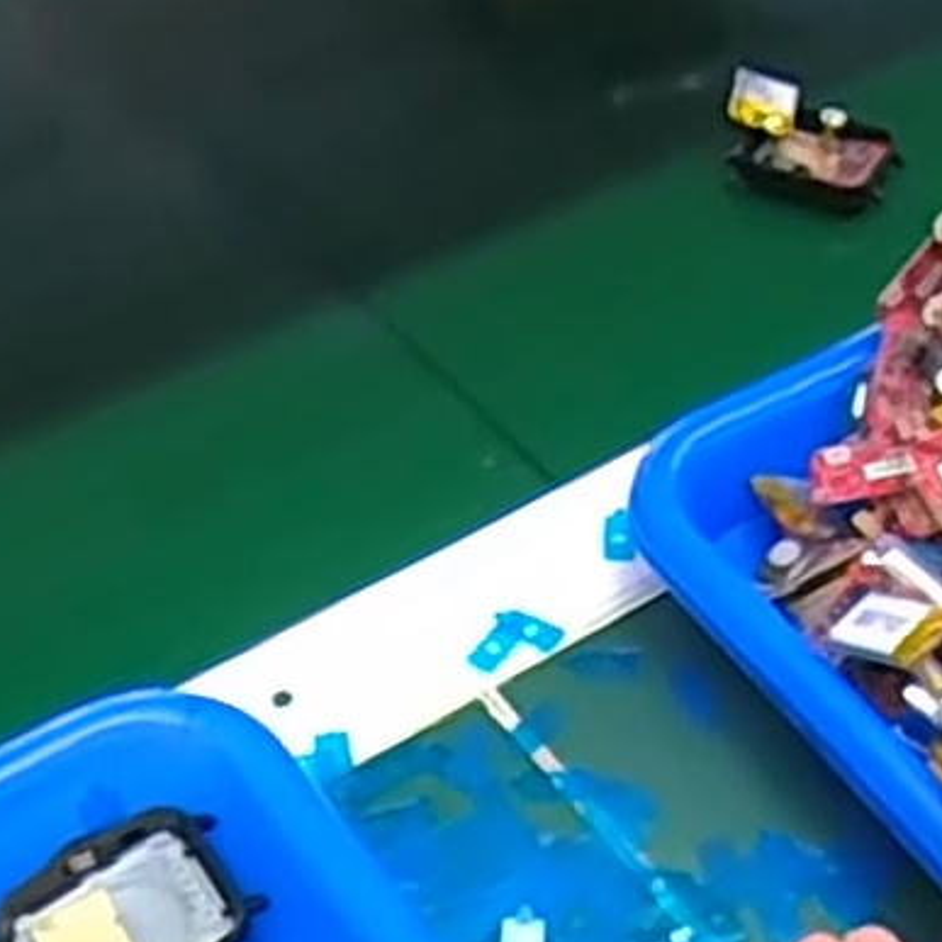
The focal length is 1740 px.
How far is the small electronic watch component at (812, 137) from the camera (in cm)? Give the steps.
Edges: (723, 107), (882, 193)
Real span ≈ 5.5 cm
Span in the image = √((882 − 723)² + (193 − 107)²) = 181 px
Distance = focal length × real span / span in the image = 1740 × 5.5 / 181 = 52.9 cm
